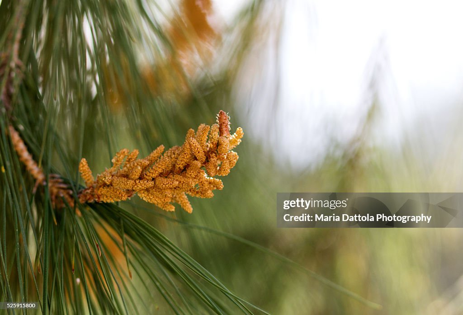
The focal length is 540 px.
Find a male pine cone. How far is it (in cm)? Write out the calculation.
Position in the image: (167, 170)
Opposite edges: (78, 196), (238, 143)
Span in pixels = sqrt((238 - 78)^2 + (196 - 143)^2) = 169 px
Real span: about 8.0 cm
Depth = focal length * real span / span in pixels = 540 * 8.0 / 169 = 25.6 cm
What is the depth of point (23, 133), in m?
0.32
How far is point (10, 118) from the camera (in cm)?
32.4
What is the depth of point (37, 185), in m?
0.31
